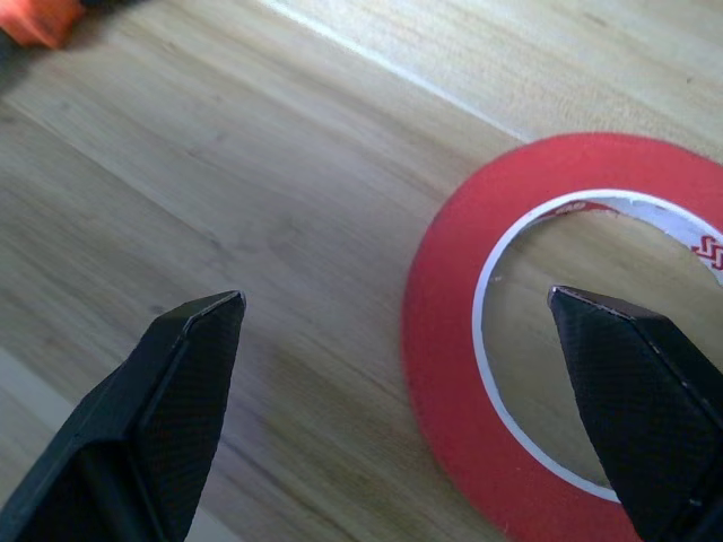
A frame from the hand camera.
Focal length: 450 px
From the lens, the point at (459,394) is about 11.0 centimeters away.
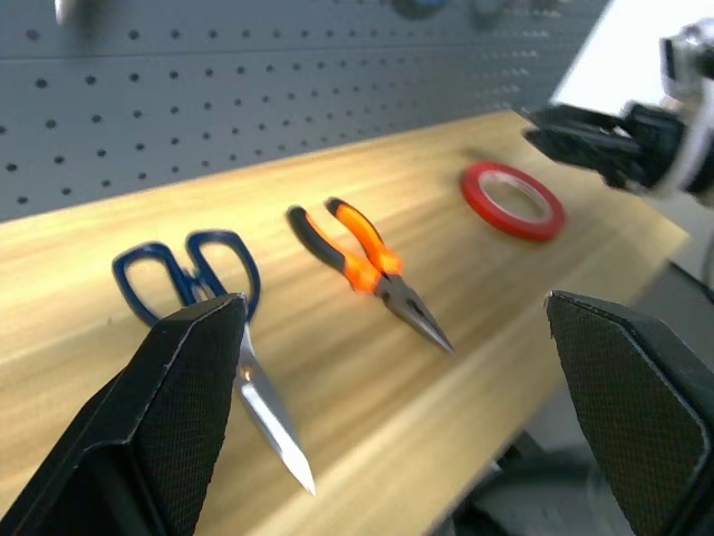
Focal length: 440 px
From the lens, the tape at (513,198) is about 47.6 centimeters away.
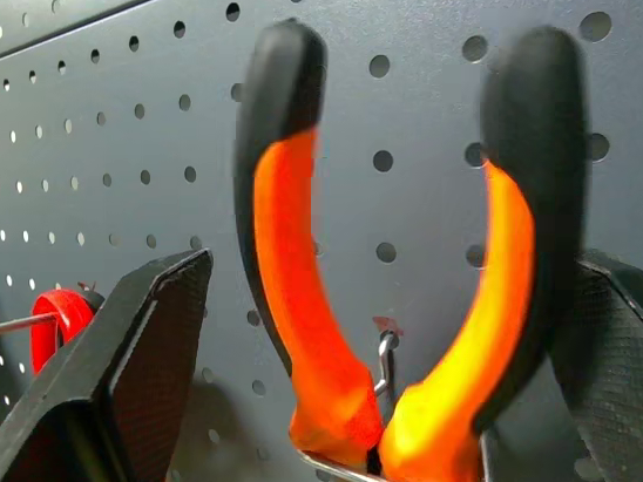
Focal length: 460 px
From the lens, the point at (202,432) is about 18.1 centimeters away.
